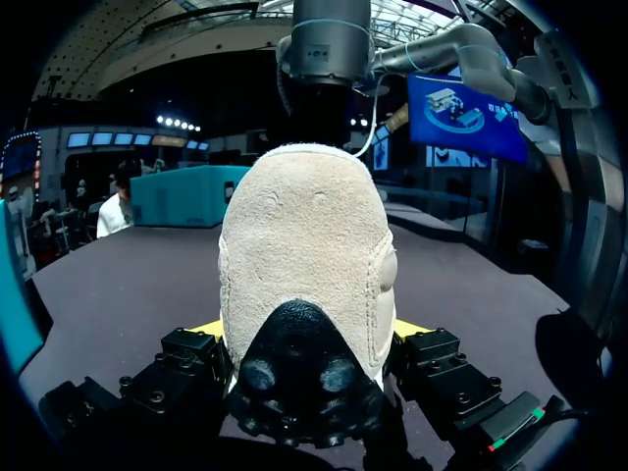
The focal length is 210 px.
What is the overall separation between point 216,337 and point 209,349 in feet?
0.046

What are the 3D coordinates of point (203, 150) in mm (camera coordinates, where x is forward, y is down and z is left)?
(4438, -2288, 2763)

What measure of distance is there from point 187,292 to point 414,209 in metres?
0.860

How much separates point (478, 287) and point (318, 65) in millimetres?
335

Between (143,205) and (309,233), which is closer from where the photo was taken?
(309,233)

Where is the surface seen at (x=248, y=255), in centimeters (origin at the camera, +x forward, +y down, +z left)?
(8.1, 0.6, 2.5)

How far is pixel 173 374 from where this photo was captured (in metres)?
0.051

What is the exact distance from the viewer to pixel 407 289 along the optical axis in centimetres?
20.7

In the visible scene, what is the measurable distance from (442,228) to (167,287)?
611 mm

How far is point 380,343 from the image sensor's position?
0.077m

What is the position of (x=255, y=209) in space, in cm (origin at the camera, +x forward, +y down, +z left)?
(8.2, -1.3, 2.3)

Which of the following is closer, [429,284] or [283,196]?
[283,196]

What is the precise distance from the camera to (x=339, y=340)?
0.211 ft

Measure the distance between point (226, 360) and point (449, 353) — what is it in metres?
0.101

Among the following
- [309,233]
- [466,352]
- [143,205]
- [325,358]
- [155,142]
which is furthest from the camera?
[155,142]

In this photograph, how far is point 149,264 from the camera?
9.33 inches

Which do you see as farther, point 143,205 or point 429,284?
point 143,205

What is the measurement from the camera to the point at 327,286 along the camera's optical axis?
77 millimetres

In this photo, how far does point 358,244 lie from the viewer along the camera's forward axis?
0.264 ft

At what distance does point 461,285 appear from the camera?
0.688ft

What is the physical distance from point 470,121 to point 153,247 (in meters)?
1.898

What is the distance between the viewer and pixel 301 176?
0.265ft

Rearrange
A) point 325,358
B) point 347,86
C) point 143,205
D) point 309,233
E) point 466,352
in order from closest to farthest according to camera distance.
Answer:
point 325,358 < point 309,233 < point 466,352 < point 347,86 < point 143,205
